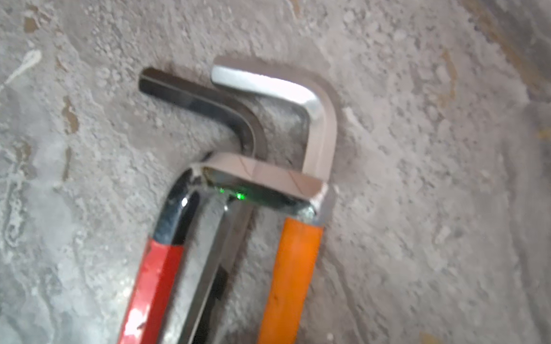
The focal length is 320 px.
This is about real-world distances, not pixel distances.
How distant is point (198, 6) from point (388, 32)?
0.061m

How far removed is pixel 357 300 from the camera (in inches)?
3.83

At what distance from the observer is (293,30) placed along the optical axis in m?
0.104

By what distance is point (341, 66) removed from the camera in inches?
4.04

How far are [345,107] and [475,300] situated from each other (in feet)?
0.216

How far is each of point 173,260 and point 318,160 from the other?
0.169 feet

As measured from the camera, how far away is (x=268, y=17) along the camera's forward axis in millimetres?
105

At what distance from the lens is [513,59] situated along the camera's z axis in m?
0.101

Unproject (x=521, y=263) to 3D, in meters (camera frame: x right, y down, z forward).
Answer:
(0.071, 0.025, 0.097)

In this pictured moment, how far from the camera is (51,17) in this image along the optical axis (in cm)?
10.7

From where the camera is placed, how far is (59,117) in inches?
4.10

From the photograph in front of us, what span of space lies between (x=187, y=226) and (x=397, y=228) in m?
0.063

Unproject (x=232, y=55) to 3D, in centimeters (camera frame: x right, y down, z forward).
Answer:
(-1.4, -3.5, 10.4)

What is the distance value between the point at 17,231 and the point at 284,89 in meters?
0.099

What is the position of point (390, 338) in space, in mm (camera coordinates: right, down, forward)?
(34, 47, 96)

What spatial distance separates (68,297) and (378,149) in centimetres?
10.9

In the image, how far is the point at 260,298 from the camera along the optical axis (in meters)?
0.098

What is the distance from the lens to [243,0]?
105 mm
